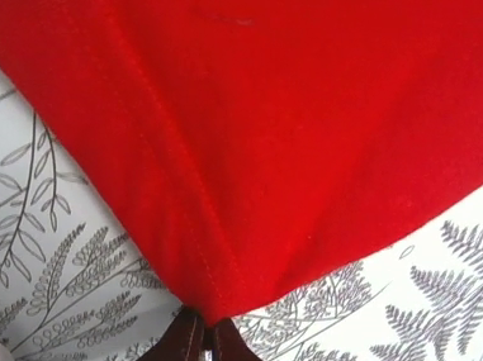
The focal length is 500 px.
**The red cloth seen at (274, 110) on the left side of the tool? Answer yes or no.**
no

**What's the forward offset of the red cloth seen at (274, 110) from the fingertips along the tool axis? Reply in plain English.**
Only counting the approach direction, the red cloth seen at (274, 110) is forward of the fingertip plane by 1.0 in.

